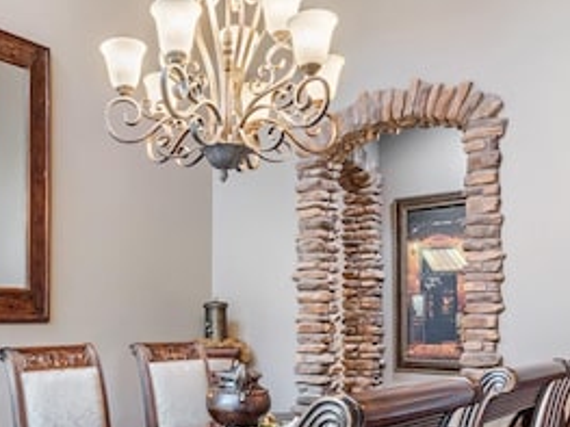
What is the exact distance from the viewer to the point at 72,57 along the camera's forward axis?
3.82 metres

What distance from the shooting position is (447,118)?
12.9ft

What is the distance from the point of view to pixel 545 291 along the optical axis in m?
3.56

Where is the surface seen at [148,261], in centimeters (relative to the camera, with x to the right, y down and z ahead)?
(-85, 30, 419)

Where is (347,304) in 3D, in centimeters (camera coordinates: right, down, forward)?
(42, 65, 497)

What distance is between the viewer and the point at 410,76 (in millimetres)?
4074

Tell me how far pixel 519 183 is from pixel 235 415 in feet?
7.24

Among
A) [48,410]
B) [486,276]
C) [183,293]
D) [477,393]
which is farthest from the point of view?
[183,293]

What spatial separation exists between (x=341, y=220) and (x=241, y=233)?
653 mm

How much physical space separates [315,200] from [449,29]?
3.86 feet

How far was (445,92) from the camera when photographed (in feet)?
12.9

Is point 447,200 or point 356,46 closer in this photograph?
point 356,46

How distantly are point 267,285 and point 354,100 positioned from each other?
1.25 m

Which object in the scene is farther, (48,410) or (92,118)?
(92,118)

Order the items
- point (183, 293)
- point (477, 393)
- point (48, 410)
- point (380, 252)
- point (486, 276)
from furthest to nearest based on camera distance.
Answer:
point (380, 252) > point (183, 293) > point (486, 276) > point (48, 410) > point (477, 393)

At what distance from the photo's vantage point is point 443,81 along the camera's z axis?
156 inches

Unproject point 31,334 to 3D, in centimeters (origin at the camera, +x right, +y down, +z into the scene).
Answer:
(-132, 63, 339)

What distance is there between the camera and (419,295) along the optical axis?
5851 millimetres

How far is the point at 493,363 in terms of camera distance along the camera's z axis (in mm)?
3656

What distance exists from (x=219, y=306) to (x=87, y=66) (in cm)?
169

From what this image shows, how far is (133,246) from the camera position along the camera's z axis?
410 centimetres

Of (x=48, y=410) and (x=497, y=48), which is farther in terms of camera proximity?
(x=497, y=48)

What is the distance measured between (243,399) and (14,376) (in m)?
0.93
